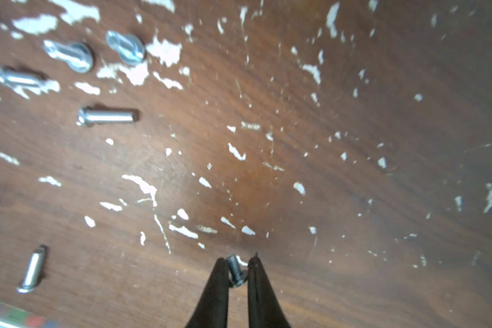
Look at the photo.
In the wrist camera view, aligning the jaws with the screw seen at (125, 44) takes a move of 5.0 cm to the left and 9.4 cm up.
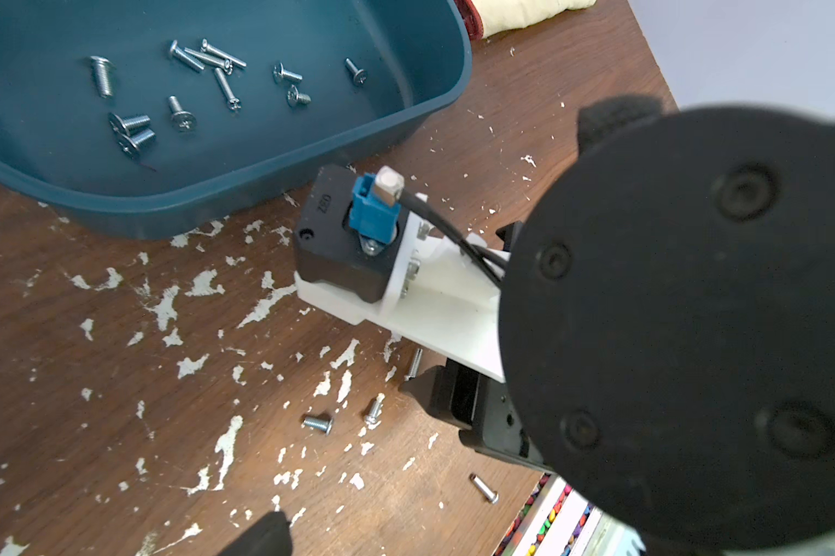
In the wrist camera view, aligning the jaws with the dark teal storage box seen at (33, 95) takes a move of 19.9 cm to the left and 9.9 cm up.
